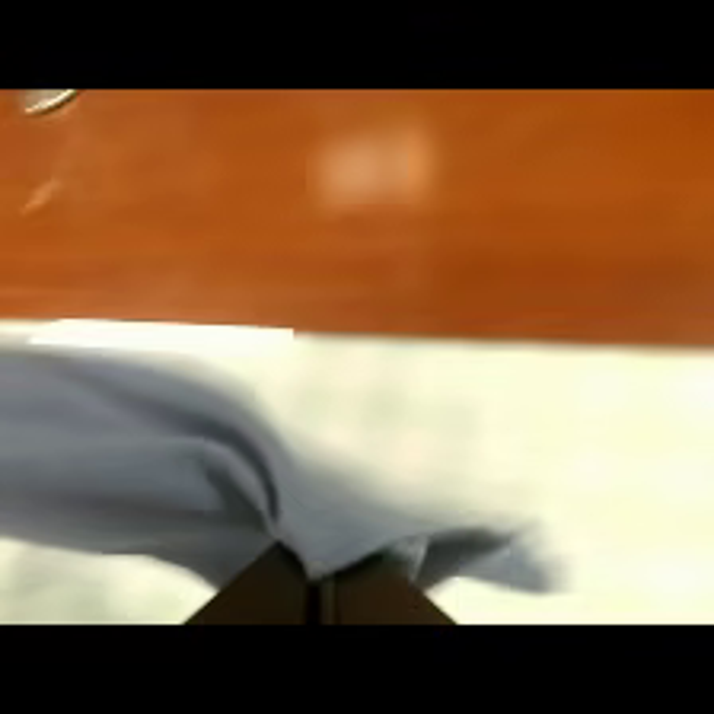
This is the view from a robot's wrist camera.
**Question:** Compute the depth of the point at (693,320) in camera coordinates.
**Answer:** 664mm.

**Question:** For the point at (237,291) and the point at (511,530), how much farther from the camera is the first?
**Answer:** Something like 155mm.

**Question:** Looking at this photo, what's the depth of the point at (138,581)?
**Answer:** Around 710mm.

**Question:** Distance from camera to the point at (278,352) minus distance to the point at (680,310): what is it?
**Answer:** About 136mm further away.

**Question:** does the point at (591,492) sit further than 300mm away from the lens
(Y/N)
**Answer:** Y

**Question:** What's the distance between the point at (138,581) and the point at (680,310)?
**Answer:** That's roughly 565mm.

**Question:** how far the point at (237,291) from the point at (278,352)
**Answer:** Close to 80mm.

